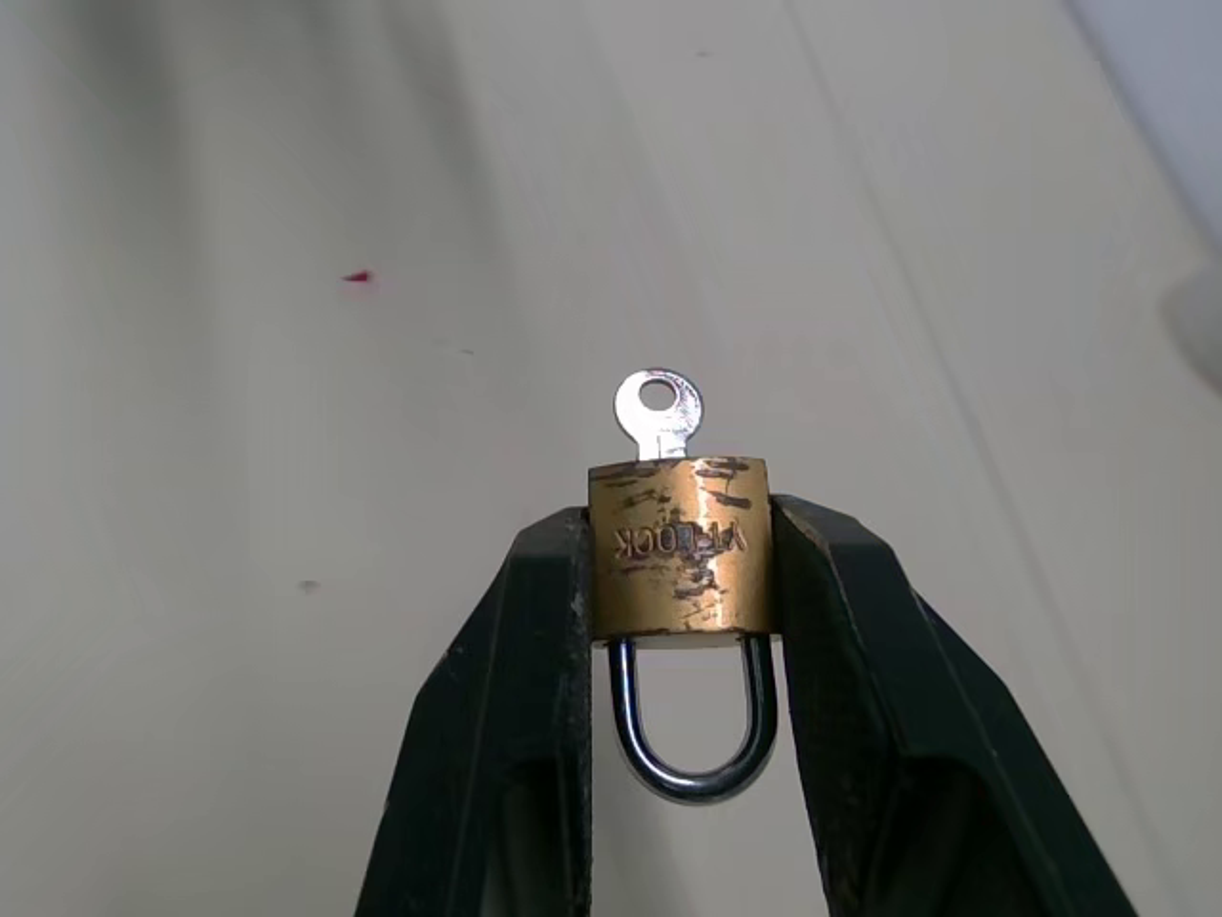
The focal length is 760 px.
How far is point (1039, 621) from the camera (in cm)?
24.5
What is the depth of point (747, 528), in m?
0.09
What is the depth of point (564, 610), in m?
0.07
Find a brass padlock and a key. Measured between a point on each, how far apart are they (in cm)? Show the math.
Brass padlock: pixel (678, 545), depth ≈ 8.9 cm
Key: pixel (659, 413), depth ≈ 10.7 cm
Difference in the image plane ≈ 1.7 cm
Depth difference = 10.7 − 8.9 = 1.8 cm
Total distance = √(difference in the image plane² + depth difference²) = √(1.7² + 1.8²) = 2.5 cm
